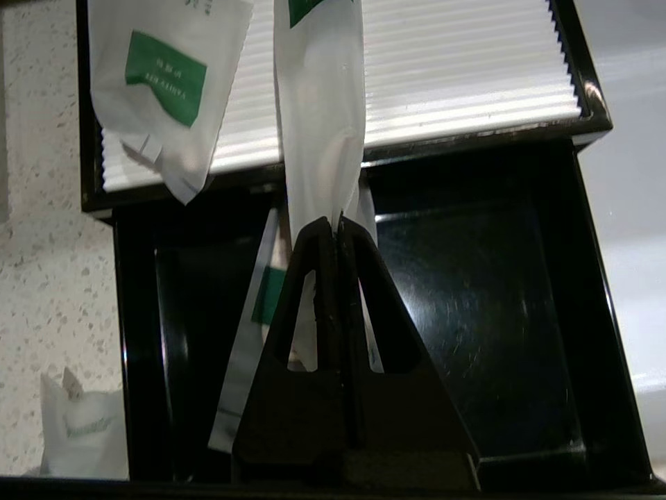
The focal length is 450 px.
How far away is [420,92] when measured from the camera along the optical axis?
18.7cm

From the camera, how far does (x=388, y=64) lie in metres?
0.19

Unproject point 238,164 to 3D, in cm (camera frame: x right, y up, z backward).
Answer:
(-3.8, 3.5, -18.1)

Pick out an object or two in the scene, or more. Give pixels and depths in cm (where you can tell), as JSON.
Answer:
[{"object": "long slim packet", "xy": [318, 125]}, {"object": "white panel", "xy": [461, 69], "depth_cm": 18.9}, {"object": "box", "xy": [586, 114], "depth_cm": 18.3}, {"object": "counter", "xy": [46, 263], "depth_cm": 24.1}]

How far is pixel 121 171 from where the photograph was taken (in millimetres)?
181

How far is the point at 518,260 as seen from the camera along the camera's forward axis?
22.6cm

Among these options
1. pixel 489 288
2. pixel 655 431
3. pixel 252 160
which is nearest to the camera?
pixel 252 160

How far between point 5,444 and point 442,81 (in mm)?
276

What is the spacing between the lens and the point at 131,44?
0.518 ft

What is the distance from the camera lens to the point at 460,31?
194mm

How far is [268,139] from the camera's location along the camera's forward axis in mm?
183

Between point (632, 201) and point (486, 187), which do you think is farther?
point (632, 201)

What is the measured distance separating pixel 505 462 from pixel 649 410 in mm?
179

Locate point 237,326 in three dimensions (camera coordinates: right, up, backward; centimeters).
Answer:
(-4.7, -3.7, -21.9)

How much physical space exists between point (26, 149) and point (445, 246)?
9.64 inches

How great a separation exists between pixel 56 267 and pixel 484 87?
0.767ft

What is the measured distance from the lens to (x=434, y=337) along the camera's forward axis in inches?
8.64
